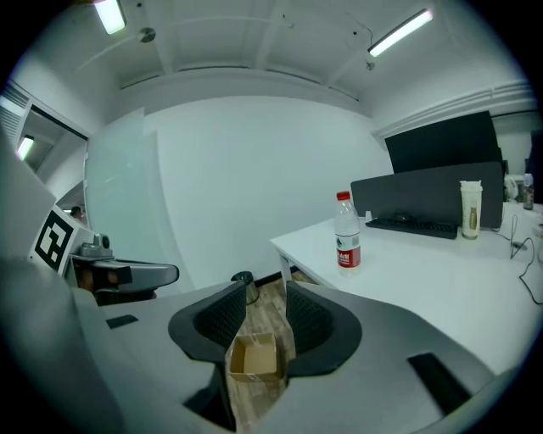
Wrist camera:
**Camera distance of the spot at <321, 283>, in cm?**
36.3 centimetres

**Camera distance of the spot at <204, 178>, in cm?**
126.7 centimetres

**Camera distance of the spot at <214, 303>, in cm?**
6.7 centimetres

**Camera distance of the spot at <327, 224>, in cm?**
85.7 centimetres

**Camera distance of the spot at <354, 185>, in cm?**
75.4 centimetres

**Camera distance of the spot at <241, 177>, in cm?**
139.3 centimetres

